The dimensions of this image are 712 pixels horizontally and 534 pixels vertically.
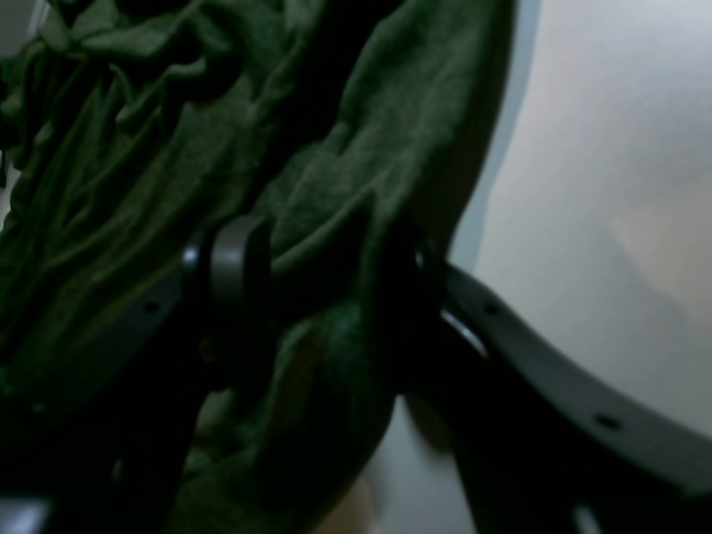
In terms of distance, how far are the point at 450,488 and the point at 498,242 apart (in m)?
0.082

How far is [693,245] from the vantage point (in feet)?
0.347

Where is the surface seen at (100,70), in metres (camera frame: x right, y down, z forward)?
(-0.198, -0.153, 0.299)

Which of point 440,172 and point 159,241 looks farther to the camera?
point 159,241

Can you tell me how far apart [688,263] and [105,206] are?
0.327 m

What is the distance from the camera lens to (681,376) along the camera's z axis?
10.4cm

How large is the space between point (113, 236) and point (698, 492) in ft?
1.024

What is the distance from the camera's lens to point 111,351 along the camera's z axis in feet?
0.213

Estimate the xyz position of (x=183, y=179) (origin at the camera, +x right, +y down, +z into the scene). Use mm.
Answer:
(-97, -50, 222)

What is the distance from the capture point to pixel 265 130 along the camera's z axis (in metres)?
0.171

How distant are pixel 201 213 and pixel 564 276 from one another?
17.0 centimetres

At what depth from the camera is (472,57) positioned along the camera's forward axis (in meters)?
0.122

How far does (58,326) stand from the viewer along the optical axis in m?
0.316

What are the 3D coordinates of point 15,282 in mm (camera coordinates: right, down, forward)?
(-375, 17, 416)

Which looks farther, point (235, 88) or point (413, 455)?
point (235, 88)

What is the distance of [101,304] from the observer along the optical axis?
271 mm

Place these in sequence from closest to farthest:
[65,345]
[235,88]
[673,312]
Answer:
1. [673,312]
2. [235,88]
3. [65,345]

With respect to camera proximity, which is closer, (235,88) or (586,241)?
(586,241)

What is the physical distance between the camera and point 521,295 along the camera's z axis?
0.128 m

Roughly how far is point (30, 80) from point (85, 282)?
0.288 meters

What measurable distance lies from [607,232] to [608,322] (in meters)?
0.024

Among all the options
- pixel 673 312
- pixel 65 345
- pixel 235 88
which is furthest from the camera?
pixel 65 345

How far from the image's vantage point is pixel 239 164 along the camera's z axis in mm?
187
